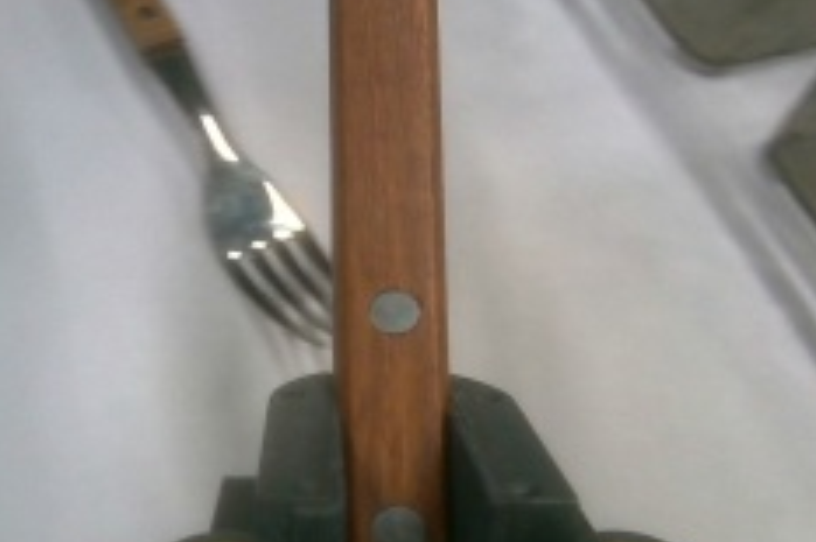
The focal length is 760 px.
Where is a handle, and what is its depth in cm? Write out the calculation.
Location: (376, 208)
Edge pixels: (337, 293), (443, 293)
Span in the image = 443 − 337 = 106 px
Actual span ≈ 1.1 cm
Distance from the camera = focal length × actual span / span in the image = 760 × 1.1 / 106 = 7.9 cm
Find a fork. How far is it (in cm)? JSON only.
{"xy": [274, 260], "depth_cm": 18.6}
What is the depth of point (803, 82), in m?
0.230
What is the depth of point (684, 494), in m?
0.168
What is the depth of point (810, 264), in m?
0.199
